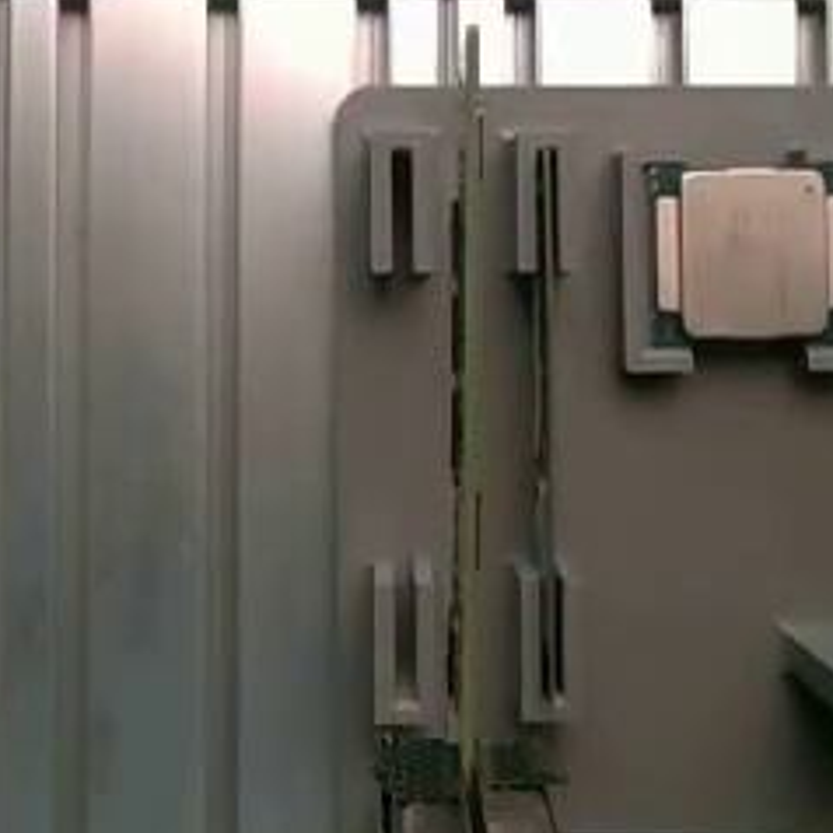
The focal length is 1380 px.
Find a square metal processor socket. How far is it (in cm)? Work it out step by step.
Pixel: (757, 225)
Edge pixels: (756, 169), (756, 337)
Apparent size = 337 - 169 = 168 px
Physical size ≈ 4.3 cm
Distance from the camera = focal length · physical size / apparent size = 1380 · 4.3 / 168 = 35.3 cm
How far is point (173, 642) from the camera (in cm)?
36.2
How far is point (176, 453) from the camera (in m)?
0.364
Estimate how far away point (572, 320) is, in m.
0.359
